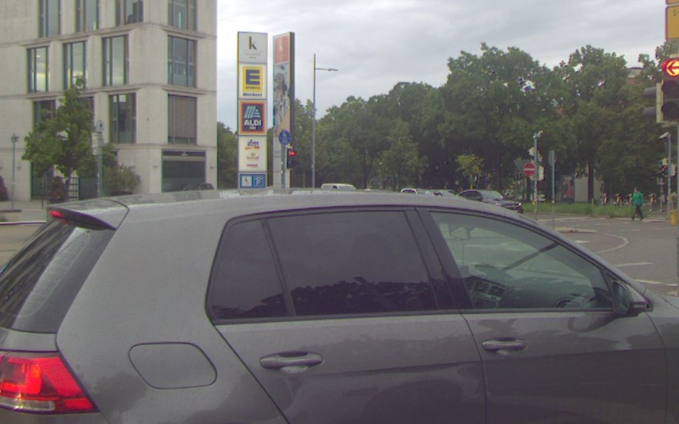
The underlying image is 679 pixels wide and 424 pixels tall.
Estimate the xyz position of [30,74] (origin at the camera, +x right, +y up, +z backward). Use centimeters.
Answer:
(-2363, 1009, -5418)

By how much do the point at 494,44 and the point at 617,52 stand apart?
421 inches

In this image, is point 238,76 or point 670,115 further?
point 670,115

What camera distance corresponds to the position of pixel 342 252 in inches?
138

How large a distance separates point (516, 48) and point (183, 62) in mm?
28154

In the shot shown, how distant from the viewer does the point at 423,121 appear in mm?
66479

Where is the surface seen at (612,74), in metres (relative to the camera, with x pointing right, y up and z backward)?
(23.68, 11.51, -61.37)

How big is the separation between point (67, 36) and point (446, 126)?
3075 cm

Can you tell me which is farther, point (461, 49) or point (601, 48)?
point (601, 48)

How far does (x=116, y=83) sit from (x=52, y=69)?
7015mm

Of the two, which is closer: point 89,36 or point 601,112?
point 89,36

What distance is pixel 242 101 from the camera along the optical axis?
39.0 m

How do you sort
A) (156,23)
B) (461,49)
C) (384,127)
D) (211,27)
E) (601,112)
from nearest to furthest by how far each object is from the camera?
(156,23), (211,27), (601,112), (461,49), (384,127)

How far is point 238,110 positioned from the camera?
128ft

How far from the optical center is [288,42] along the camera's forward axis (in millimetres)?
38718

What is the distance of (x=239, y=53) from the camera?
38825mm

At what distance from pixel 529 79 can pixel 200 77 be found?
2807cm

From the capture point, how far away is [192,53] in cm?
5131

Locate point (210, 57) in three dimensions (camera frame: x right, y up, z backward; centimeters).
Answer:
(-956, 1100, -5221)

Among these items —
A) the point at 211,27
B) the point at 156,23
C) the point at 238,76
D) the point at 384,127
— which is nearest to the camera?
the point at 238,76

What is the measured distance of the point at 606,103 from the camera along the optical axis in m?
62.4

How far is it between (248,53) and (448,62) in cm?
3042

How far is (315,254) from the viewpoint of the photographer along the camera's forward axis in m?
3.53
